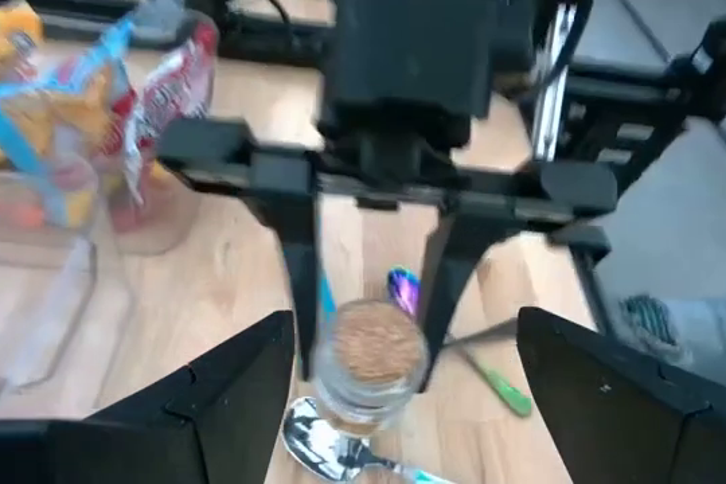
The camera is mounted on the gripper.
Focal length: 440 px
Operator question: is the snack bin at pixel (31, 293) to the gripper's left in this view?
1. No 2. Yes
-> 2
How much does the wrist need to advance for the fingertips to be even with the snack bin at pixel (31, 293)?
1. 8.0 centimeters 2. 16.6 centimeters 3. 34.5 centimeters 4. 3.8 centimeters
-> 2
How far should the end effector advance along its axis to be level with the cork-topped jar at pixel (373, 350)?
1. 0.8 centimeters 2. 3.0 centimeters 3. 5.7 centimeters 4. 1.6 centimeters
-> 2
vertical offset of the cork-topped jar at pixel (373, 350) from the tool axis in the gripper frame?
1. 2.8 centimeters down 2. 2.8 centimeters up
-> 1
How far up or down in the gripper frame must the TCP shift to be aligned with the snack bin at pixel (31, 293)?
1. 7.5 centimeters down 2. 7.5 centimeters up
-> 1
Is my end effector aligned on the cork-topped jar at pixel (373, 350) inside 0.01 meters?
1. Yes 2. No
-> 2
